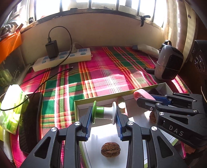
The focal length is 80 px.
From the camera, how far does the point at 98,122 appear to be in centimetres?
14.0

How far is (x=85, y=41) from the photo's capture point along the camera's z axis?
34.8cm

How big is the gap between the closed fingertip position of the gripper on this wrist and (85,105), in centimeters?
3.8

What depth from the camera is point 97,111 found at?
0.101 meters

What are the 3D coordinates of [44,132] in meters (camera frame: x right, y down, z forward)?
(-0.121, 0.092, 0.112)

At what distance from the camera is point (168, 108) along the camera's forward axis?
76 mm

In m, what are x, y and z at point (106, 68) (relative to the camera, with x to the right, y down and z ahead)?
(0.011, -0.064, 0.256)

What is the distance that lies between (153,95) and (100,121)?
4.49 inches

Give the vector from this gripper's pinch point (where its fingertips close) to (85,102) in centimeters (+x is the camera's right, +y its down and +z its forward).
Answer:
(-3.1, -0.9, 0.9)

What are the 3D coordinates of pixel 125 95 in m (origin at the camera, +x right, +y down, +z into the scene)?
(0.045, 0.016, 0.159)

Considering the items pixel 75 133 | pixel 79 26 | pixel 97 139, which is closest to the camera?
pixel 75 133

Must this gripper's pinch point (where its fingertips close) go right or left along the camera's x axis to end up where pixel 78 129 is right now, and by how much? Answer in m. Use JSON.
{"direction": "left", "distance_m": 0.026}

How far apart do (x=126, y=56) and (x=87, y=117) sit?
0.325 metres

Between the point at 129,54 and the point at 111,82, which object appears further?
the point at 129,54

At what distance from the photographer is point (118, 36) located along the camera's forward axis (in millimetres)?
371

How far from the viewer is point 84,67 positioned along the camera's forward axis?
255 mm

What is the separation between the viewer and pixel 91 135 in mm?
123

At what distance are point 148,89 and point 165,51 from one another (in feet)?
0.453

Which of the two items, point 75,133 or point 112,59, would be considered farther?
point 112,59

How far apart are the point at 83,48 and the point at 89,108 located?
354 mm

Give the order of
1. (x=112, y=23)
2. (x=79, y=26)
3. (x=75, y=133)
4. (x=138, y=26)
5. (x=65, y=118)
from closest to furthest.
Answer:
(x=75, y=133)
(x=65, y=118)
(x=79, y=26)
(x=112, y=23)
(x=138, y=26)

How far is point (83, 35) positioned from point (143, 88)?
0.357m

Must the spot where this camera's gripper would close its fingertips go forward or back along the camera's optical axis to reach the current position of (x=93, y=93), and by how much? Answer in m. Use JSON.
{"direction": "forward", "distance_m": 0.056}

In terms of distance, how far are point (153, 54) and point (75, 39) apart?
416 mm

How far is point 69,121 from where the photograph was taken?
0.452 feet

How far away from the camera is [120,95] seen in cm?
15.5
